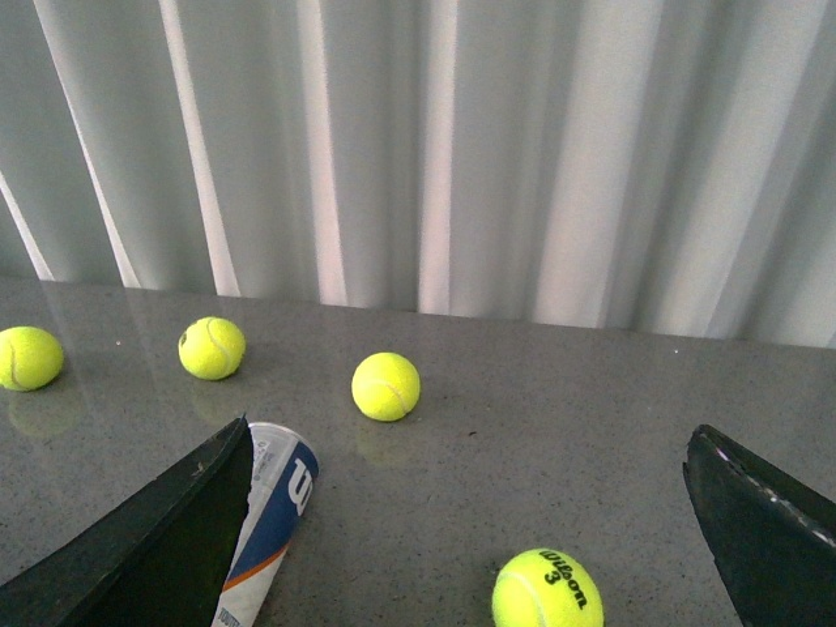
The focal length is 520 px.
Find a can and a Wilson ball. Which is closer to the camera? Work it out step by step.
Can: at (268, 521), depth ≈ 33.8 cm
Wilson ball: at (547, 592), depth ≈ 29.6 cm
Depths: 29.6 < 33.8
Answer: Wilson ball
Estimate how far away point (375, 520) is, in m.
0.419
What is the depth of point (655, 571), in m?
0.383
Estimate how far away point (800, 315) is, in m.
0.666
